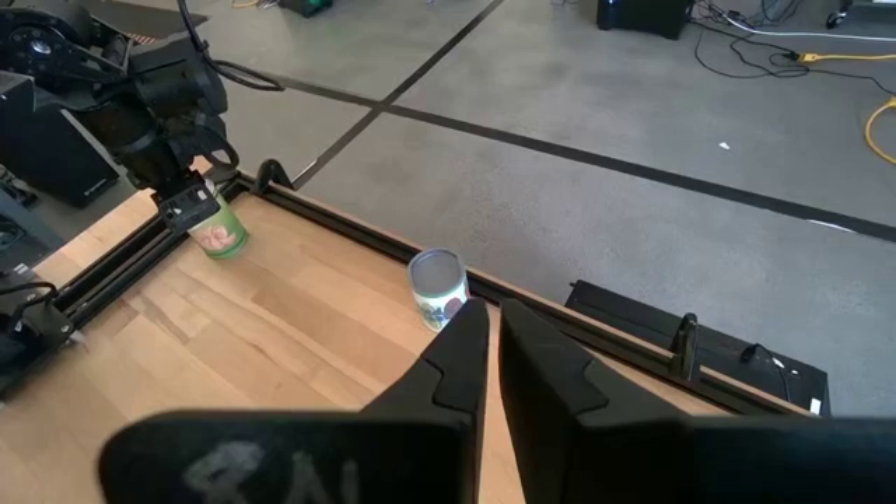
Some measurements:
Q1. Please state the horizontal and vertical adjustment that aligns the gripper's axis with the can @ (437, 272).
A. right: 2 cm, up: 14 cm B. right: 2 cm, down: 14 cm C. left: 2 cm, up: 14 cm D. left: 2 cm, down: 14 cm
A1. D

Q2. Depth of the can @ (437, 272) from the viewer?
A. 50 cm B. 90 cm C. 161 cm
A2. A

